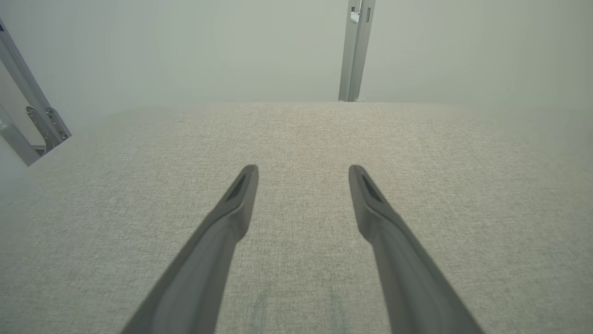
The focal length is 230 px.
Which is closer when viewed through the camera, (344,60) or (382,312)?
(382,312)

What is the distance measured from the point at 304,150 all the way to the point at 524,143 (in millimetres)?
303

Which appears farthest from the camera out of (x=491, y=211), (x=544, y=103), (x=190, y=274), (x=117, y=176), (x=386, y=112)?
(x=544, y=103)

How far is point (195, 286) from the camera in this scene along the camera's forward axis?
5.7 cm

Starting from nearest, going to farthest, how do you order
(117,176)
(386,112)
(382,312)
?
(382,312) → (117,176) → (386,112)

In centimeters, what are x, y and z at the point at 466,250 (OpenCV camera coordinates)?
(13.6, 7.6, 17.6)

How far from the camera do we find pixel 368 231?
82 mm

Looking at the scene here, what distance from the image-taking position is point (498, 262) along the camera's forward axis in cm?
16.8

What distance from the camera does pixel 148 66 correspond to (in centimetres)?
67.7

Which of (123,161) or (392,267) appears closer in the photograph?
(392,267)

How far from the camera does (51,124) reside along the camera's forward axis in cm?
73.9

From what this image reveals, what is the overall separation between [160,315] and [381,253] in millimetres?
63

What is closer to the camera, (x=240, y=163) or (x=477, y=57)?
(x=240, y=163)

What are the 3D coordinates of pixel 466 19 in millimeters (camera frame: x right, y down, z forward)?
(480, -390, 619)

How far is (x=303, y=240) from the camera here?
185 millimetres

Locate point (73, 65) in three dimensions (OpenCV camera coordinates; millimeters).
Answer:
(-696, -286, 665)

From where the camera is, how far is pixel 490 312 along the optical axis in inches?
5.69

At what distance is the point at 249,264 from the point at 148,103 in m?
0.78

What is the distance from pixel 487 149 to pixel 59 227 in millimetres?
478

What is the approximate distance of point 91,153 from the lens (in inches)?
11.47

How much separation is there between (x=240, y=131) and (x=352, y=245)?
0.22 m

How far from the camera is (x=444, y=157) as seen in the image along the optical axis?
269 mm

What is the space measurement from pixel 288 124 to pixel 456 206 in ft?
0.75
